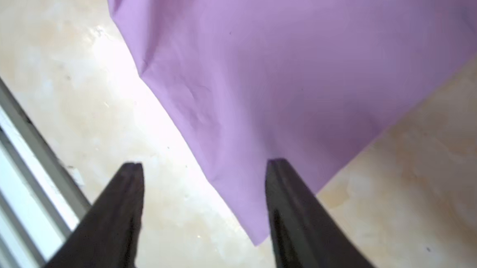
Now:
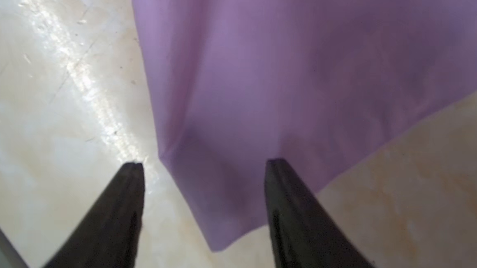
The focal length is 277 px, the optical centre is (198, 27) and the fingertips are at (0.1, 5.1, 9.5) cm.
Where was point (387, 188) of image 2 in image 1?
[418, 171]
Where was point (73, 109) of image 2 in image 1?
[139, 134]
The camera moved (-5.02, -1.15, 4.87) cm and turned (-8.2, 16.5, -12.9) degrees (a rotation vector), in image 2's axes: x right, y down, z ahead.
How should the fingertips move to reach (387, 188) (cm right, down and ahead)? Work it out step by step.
In image 1: (418, 171)
Lens distortion: small
Without the rotation = (418, 171) rotated by (8.2, -16.5, 12.9) degrees = (277, 136)
Parallax in x = 277 - 387 = -110 px
Pixels from centre = 277 - 198 = 79 px
Depth = (focal length * move right - pixels from centre * move ahead) / parallax = (277 * (-5.02) - 79 * 4.87) / (-110) = (-1390.54 - 384.73) / (-110) = -1775.27 / (-110) = 16.1 cm
Right of the camera ≈ 10.9 cm
Down from the camera ≈ 8.7 cm
Offset = (right, down, depth) - fingertips = (10.9, 8.7, 16.1) - (0.1, 5.1, 9.5) = (10.8, 3.6, 6.6) cm
Is that point where the fingertips would close? no
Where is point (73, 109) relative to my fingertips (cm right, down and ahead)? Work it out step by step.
In image 1: (139, 134)
Lens distortion: small
Without the rotation = (139, 134) rotated by (8.2, -16.5, 12.9) degrees = (32, 74)
Parallax in x = 32 - 73 = -41 px
Pixels from centre = 32 - 198 = -166 px
Depth = (focal length * move right - pixels from centre * move ahead) / parallax = (277 * (-5.02) - (-166) * 4.87) / (-41) = (-1390.54 - (-808.42)) / (-41) = -582.12 / (-41) = 14.2 cm
Right of the camera ≈ -6.4 cm
Down from the camera ≈ 4.0 cm
Offset = (right, down, depth) - fingertips = (-6.4, 4.0, 14.2) - (0.1, 5.1, 9.5) = (-6.5, -1.1, 4.7) cm
Is that point where the fingertips would close? no
